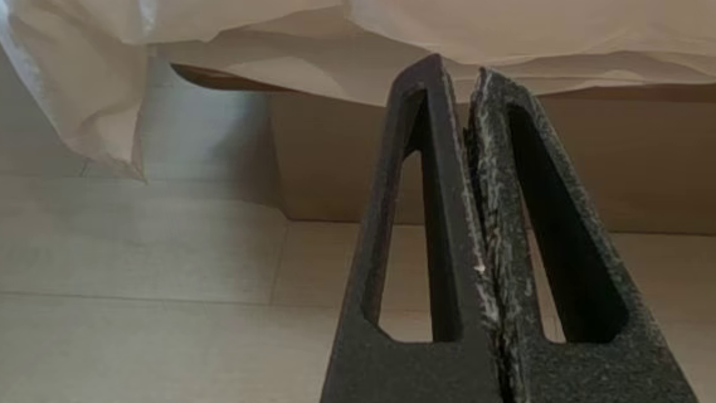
Between point (x=609, y=35) and point (x=121, y=207), the greater distance from the camera belongs to point (x=121, y=207).
Measured from the camera, point (x=117, y=79) is 31 inches away.
From the viewpoint of this photo, point (x=687, y=47) is 26 inches away.
As far as I can tell, point (x=157, y=27) is 28 inches from the camera.
A string stretched from point (x=290, y=213) to point (x=609, y=35) would measure 21 inches.
Seen from the camera, point (x=290, y=213) lies at a depth of 42 inches.
Seen from the camera, point (x=246, y=236) lies at a depth of 42 inches.
